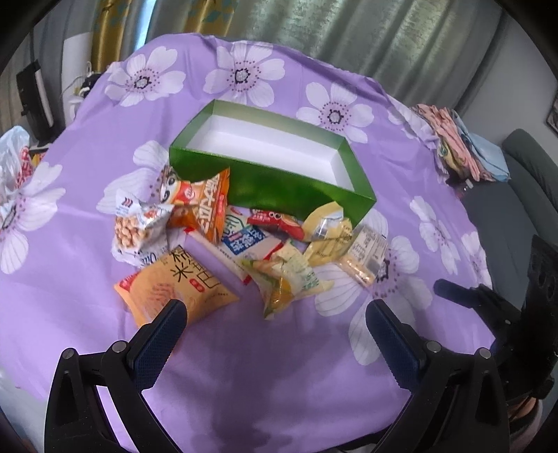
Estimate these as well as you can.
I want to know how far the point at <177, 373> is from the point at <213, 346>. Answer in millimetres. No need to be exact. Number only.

42

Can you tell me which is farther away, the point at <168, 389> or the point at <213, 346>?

point at <213, 346>

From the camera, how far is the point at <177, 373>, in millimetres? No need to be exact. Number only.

139

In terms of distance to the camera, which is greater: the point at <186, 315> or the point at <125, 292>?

point at <125, 292>

